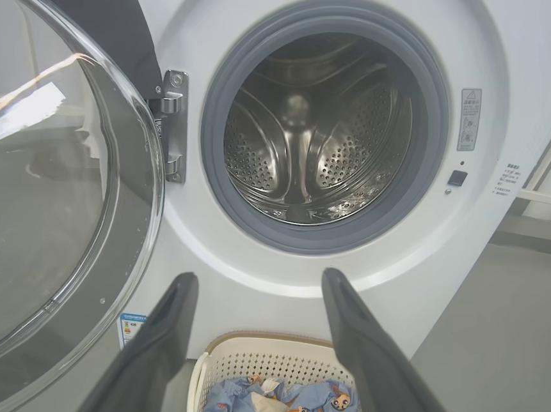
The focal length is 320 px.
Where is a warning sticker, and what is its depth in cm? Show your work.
Location: (471, 94)
Edge pixels: (467, 150), (472, 88)
Size in pixels = sqrt((472 - 467)**2 + (150 - 88)**2) = 62 px
True size ~ 7.9 cm
Distance = focal length * true size / size in pixels = 320 * 7.9 / 62 = 40.8 cm
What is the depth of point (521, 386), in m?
0.694
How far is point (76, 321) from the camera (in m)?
0.317
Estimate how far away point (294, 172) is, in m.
0.771
